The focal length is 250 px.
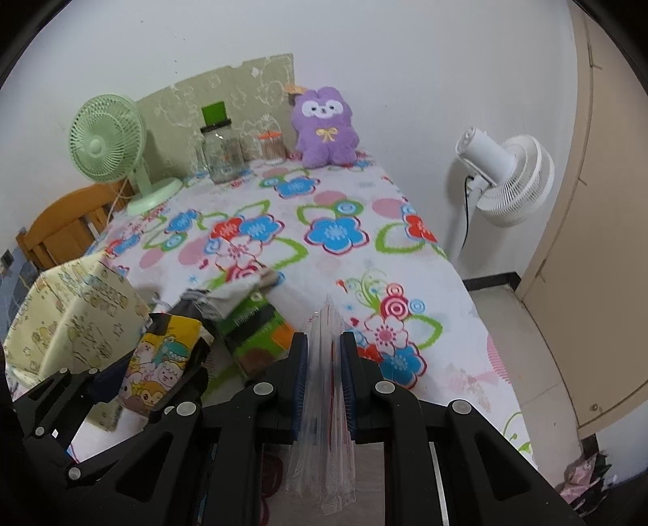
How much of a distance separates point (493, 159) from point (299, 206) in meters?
0.498

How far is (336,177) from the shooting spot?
45.5 cm

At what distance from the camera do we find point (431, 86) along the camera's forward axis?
0.481m

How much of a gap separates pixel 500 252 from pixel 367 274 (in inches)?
41.21

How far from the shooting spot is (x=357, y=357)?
9.5 cm

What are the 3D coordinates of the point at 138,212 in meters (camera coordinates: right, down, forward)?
(-0.446, -0.158, 0.473)

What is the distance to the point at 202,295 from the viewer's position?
21.0cm

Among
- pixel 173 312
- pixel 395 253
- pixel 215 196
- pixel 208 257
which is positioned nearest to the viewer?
pixel 173 312

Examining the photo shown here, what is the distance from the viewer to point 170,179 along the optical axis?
554 millimetres

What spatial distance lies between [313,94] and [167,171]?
18.25 inches

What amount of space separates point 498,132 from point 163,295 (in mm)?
964

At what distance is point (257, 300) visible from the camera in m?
0.216

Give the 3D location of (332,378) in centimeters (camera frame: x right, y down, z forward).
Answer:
(0.5, 4.9, 11.3)

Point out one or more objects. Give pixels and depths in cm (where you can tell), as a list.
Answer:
- white fan (506, 178): 46.9 cm
- green packet (254, 336): 19.0 cm
- clear plastic bag (321, 404)

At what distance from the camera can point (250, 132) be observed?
21.89 inches

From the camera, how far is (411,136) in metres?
0.591

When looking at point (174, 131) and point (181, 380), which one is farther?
point (174, 131)

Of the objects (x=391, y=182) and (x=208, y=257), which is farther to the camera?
(x=391, y=182)
